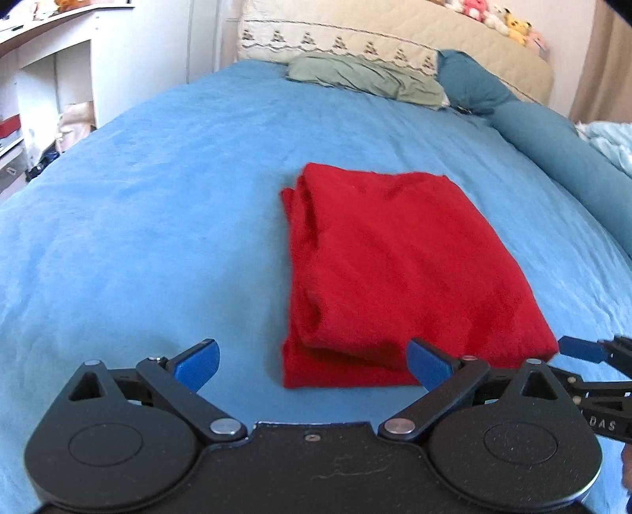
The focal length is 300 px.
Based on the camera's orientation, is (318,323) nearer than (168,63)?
Yes

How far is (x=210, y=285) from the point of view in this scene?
198mm

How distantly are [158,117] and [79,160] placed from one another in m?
0.197

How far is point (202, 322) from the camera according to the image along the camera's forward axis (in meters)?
0.175

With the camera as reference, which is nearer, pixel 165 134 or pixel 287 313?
pixel 287 313

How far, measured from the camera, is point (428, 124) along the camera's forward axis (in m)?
0.728

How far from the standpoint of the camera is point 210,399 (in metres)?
0.141

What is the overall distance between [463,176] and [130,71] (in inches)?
36.30

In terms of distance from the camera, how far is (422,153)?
19.55 inches

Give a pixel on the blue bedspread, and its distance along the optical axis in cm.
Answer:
(157, 197), 26.2 cm

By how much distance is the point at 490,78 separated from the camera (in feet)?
3.408

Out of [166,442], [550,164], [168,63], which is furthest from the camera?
[168,63]

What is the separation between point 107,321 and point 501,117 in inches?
53.46

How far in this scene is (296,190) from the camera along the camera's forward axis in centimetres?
29.5

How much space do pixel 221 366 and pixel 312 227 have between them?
0.140 metres

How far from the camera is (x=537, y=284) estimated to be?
26.7 cm

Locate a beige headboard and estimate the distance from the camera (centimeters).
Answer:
(395, 31), 107.4 centimeters

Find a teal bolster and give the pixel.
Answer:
(553, 138)

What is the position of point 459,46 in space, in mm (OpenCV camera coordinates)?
(779, -1219, 1065)

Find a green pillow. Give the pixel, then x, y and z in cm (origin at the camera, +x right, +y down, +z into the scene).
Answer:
[367, 79], at (20.5, -74.7, 93.1)

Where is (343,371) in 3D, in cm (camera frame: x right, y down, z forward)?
(1.8, 5.7, 16.5)

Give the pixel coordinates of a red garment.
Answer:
[395,269]
